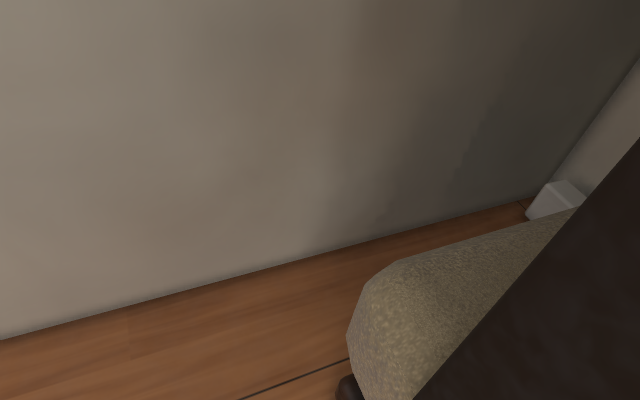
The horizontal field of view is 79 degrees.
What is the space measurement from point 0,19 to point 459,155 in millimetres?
823

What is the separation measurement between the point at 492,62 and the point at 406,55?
20.1 centimetres

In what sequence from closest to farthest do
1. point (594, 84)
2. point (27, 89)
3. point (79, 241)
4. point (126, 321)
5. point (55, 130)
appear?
1. point (27, 89)
2. point (55, 130)
3. point (79, 241)
4. point (126, 321)
5. point (594, 84)

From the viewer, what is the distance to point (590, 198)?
0.21 m

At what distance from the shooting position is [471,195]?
3.458ft

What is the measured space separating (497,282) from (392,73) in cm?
36.6

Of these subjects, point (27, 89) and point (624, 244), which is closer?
point (624, 244)

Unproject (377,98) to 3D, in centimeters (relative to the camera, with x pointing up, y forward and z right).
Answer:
(17.7, 67.5, 10.0)

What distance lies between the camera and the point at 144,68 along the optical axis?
0.49m

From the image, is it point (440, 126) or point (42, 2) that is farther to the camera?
point (440, 126)

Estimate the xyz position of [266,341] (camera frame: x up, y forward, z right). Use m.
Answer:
(-0.290, 0.796, -0.110)

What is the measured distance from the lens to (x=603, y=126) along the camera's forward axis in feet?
3.29

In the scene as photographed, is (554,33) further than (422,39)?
Yes

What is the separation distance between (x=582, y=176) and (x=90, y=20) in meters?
1.19

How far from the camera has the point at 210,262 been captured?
0.82 meters

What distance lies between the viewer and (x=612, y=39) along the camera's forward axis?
2.663 ft

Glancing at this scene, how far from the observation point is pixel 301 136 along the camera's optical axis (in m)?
0.67

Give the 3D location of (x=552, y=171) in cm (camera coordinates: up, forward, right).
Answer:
(8.4, 114.1, 68.4)

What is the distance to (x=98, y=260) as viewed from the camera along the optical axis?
691 mm

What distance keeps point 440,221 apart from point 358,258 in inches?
11.19

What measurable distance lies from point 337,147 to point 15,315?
2.180 ft

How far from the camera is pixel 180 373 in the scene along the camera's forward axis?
735 millimetres

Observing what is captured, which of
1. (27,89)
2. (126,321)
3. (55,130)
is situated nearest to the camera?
(27,89)
